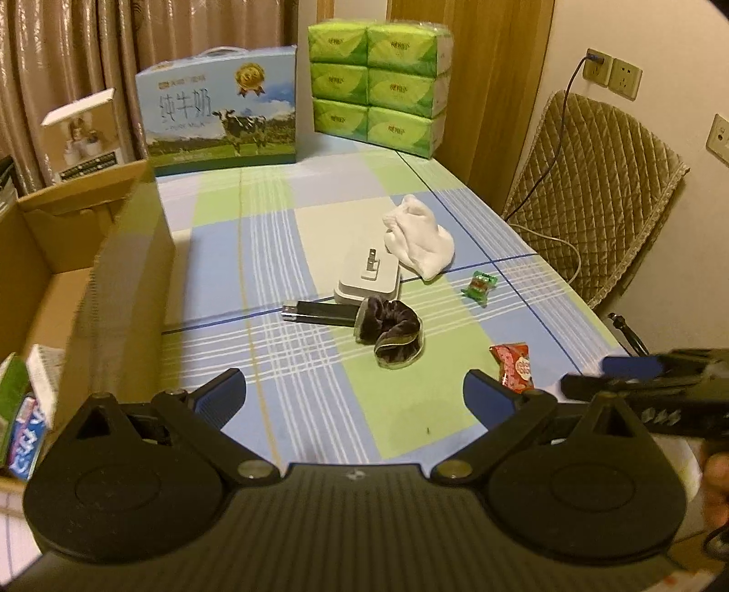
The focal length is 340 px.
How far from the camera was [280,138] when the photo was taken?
0.530 m

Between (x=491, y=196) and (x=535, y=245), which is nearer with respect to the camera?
(x=535, y=245)

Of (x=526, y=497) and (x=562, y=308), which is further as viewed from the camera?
(x=562, y=308)

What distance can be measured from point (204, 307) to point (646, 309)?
0.948 metres

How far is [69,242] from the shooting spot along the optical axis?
0.318 meters

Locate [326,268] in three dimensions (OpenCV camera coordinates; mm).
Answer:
(-33, -23, 383)

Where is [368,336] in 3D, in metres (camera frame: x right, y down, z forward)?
(0.012, 0.042, 0.301)

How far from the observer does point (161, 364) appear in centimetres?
27.7

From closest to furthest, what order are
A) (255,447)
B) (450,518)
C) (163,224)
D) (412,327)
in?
(450,518)
(255,447)
(412,327)
(163,224)

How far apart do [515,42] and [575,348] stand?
0.802 metres

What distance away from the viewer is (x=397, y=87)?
536mm

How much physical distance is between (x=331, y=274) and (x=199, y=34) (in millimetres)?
1261

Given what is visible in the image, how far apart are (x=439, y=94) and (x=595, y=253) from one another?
53.0 cm

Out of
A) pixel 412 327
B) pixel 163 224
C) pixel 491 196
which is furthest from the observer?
pixel 491 196

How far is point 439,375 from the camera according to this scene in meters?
0.292

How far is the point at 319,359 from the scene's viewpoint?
0.977ft

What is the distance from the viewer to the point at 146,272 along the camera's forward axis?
0.904 feet

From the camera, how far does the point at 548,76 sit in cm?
70.8

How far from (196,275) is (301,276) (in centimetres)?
12.4

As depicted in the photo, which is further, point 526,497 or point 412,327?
point 412,327

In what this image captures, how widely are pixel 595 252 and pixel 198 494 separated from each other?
2.916ft

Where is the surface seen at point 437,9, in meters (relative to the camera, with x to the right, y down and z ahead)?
(0.176, -0.605, 0.532)

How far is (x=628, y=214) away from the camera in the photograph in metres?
0.568
